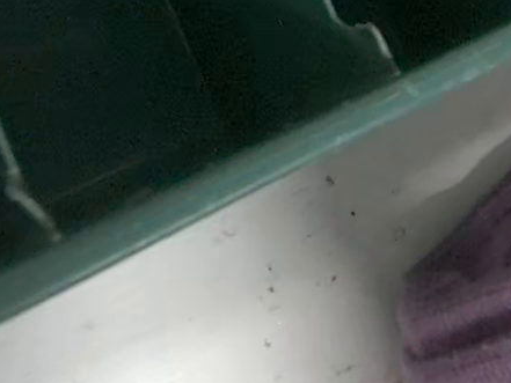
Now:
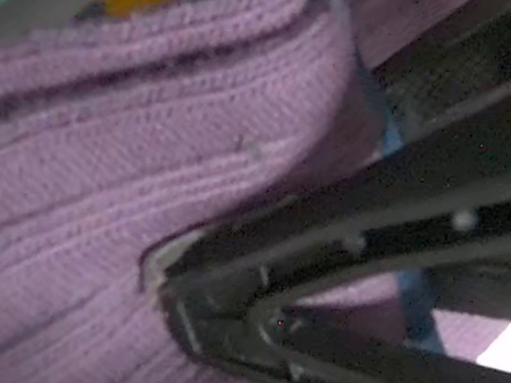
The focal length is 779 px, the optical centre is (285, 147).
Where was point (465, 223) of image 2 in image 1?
moved
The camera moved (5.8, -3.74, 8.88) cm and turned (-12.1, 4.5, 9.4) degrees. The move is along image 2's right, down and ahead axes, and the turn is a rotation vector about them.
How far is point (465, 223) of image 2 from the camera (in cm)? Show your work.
In image 1: it moved, so can't triangulate
Depth by eye: about 8.5 cm
